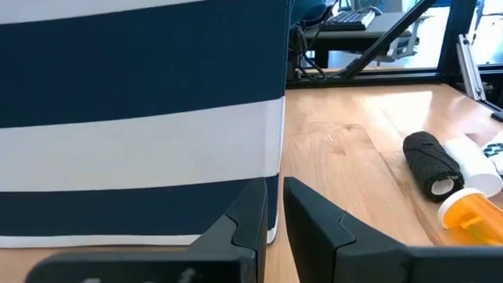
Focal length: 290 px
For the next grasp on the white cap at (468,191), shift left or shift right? right
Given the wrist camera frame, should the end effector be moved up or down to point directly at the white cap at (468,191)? down
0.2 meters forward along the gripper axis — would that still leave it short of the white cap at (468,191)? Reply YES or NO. NO
